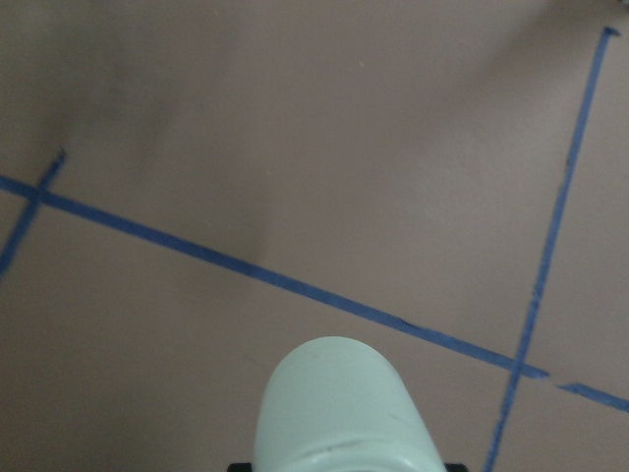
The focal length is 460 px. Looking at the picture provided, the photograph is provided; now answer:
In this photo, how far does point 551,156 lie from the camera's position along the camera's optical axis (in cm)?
41.8

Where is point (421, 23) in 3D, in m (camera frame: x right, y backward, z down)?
(0.095, -0.410, -0.194)

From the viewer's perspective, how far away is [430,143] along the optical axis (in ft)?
1.30

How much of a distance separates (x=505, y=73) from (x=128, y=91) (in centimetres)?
32.9

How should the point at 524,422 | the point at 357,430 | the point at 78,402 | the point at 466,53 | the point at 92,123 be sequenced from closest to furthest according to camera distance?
1. the point at 357,430
2. the point at 78,402
3. the point at 92,123
4. the point at 524,422
5. the point at 466,53

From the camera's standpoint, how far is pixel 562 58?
0.43 m

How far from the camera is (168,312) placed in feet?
1.11

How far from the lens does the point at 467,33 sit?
418 millimetres

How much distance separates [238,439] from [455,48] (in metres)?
0.38

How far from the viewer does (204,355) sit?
0.34m

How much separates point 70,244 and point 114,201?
1.72 inches

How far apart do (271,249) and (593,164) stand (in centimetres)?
31.1

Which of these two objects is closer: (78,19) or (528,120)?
(78,19)

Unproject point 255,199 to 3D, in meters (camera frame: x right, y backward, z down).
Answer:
(-0.047, -0.362, -0.031)

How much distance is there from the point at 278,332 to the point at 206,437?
90mm

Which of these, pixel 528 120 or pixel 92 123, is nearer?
pixel 92 123

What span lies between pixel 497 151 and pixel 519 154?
0.070ft

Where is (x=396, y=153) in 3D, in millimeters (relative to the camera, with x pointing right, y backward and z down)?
(70, -390, -72)

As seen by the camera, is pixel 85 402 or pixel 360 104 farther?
pixel 360 104

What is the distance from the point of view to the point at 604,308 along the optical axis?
409 mm

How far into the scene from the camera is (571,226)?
413 mm

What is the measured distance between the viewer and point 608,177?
0.43 metres

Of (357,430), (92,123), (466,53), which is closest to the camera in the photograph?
(357,430)
